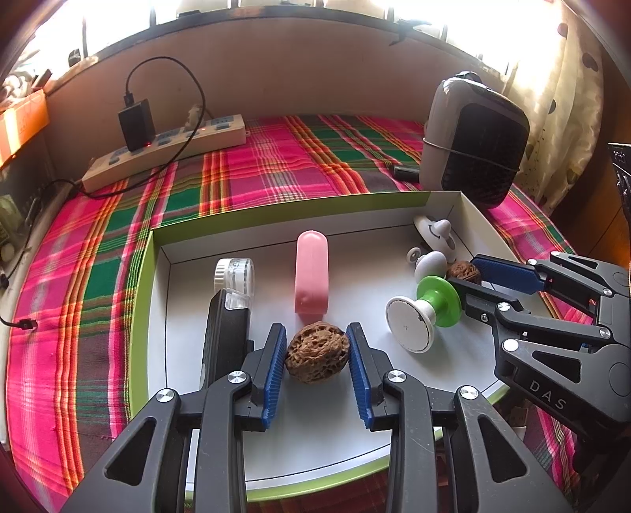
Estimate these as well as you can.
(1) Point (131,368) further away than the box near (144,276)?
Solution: No
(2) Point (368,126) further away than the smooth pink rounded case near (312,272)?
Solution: Yes
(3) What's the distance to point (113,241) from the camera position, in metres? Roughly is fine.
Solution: The depth is 0.17 m.
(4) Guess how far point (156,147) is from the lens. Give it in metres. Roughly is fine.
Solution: The depth is 0.24 m.
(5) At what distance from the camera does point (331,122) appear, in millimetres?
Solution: The camera is 358 mm from point (331,122).
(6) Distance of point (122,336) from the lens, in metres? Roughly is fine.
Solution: Depth: 0.12 m.
